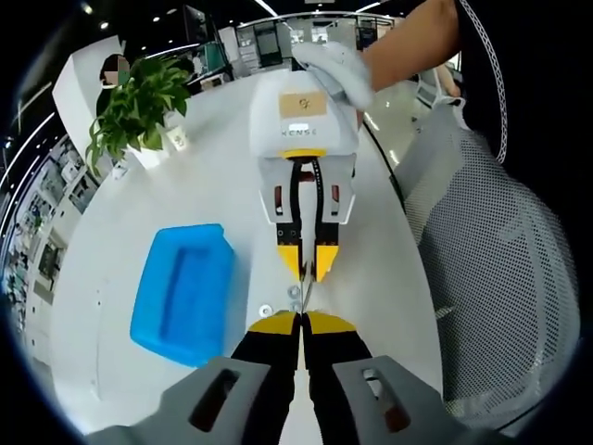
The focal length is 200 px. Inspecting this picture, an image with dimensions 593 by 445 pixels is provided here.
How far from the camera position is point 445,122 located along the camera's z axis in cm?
18.9

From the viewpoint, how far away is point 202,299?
0.219 m

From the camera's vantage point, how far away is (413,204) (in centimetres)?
28.3

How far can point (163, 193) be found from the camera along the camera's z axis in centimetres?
38.2

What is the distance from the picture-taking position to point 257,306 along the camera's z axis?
21.2 cm

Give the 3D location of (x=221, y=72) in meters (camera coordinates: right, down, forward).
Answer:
(-0.662, -1.278, 1.190)

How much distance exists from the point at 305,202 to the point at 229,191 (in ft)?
0.482

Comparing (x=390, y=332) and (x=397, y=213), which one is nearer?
(x=390, y=332)

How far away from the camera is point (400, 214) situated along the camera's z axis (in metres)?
0.259

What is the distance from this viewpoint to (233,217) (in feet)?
0.984

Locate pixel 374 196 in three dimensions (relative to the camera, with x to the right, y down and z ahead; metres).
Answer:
(0.115, -0.043, 0.285)

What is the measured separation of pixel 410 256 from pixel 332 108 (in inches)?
8.07

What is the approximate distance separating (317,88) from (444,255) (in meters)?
0.248

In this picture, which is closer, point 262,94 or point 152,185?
point 262,94

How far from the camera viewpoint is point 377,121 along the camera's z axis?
76.16 inches

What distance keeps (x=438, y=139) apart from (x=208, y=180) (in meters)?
0.427

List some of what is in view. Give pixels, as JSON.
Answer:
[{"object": "mesh chair", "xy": [491, 251]}]

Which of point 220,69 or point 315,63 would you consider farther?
point 220,69
